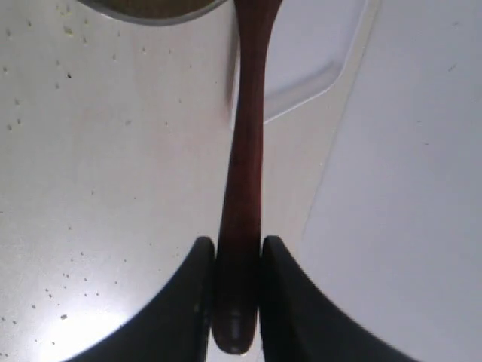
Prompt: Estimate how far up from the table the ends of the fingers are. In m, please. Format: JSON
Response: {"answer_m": 0.150}

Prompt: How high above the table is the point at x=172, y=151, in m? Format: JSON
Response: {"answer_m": 0.000}

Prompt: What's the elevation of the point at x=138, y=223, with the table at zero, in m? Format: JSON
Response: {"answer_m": 0.000}

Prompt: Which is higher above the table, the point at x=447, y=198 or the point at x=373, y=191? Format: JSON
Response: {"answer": "point at x=447, y=198"}

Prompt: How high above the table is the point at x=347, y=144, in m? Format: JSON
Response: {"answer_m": 0.023}

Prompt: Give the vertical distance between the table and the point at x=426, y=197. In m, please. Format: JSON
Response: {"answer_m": 0.158}

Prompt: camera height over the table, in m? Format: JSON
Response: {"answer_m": 0.189}

